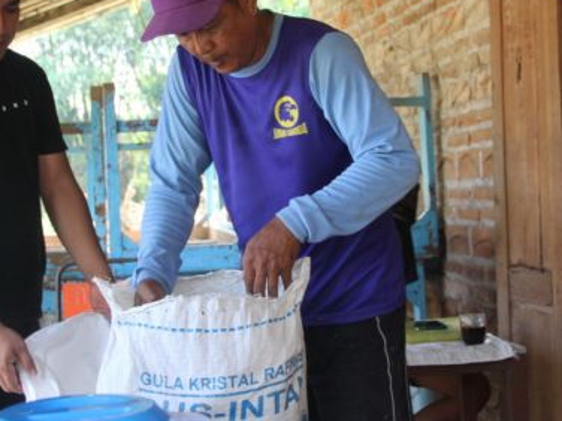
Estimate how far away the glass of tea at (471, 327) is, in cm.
392.2
